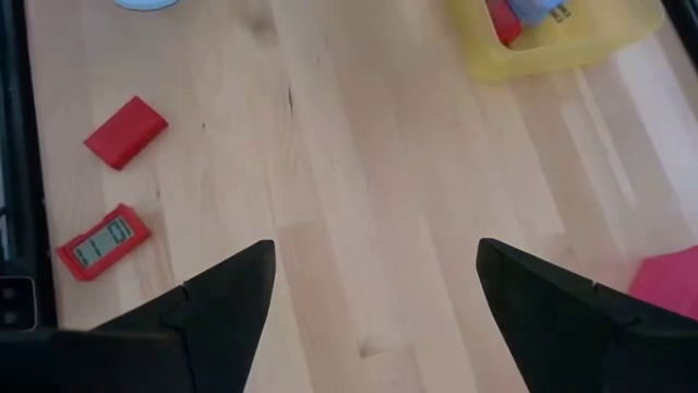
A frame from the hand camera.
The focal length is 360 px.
Along the gripper frame's vertical axis, how far is the red block @ <134, 124> from where the gripper points? Use a full sentence.
According to the wrist camera, the red block @ <134, 124> sits relative to the claw's center line at 2 millimeters up.

Am I, at my fingertips, closer than 100 millimeters to the red digital clock @ <95, 250>?
Nope.

Would the gripper still be short of the red block @ <134, 124> after advancing 500 millimeters in the direction it points?
Nope.

Does the red block @ <134, 124> lie on the left-hand or right-hand side of the gripper? Use a full sentence.
With respect to the fingers, the red block @ <134, 124> is located on the left.

